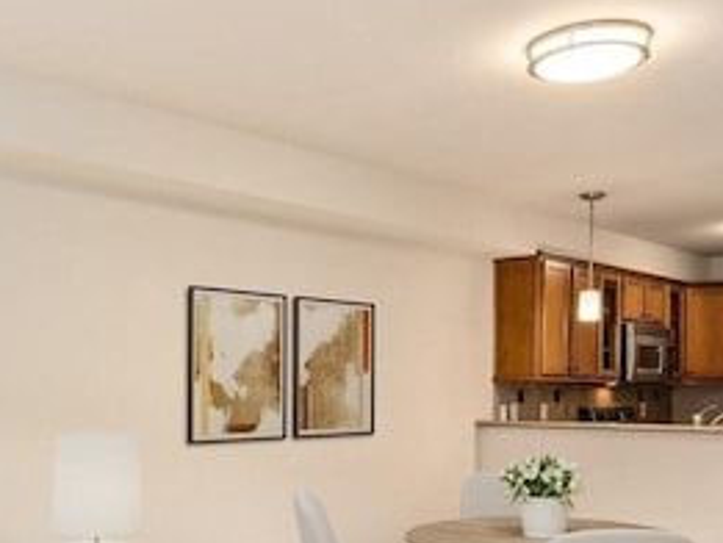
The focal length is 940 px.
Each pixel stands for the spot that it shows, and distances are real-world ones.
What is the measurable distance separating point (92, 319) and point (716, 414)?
224 inches

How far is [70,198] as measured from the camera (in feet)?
13.0

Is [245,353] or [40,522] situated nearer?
[40,522]

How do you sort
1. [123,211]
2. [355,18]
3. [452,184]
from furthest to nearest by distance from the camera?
[452,184] → [123,211] → [355,18]

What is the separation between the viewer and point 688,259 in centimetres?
868

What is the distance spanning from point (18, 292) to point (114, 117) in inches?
32.2

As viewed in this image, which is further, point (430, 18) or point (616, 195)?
point (616, 195)

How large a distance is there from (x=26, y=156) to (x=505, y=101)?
197cm

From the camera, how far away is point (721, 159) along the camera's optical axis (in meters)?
5.30

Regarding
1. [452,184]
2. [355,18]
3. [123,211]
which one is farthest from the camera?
[452,184]

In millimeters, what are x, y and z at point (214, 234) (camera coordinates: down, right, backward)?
(-181, -740, -4635)

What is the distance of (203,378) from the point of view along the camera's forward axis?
176 inches

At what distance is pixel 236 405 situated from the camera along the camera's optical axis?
4650 millimetres

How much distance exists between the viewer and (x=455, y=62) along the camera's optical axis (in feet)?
11.9

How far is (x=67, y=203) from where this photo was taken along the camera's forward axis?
13.0 ft

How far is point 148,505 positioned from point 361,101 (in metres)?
2.02

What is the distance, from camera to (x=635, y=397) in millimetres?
8378

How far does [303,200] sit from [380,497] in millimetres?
1957

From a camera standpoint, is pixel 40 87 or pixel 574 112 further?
pixel 574 112

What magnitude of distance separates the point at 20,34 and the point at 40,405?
1516 millimetres

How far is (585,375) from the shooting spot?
6851mm

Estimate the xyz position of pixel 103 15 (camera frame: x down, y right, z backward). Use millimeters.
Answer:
(-815, -831, -2997)

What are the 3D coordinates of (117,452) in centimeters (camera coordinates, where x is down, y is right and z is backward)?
(66, -89, -328)
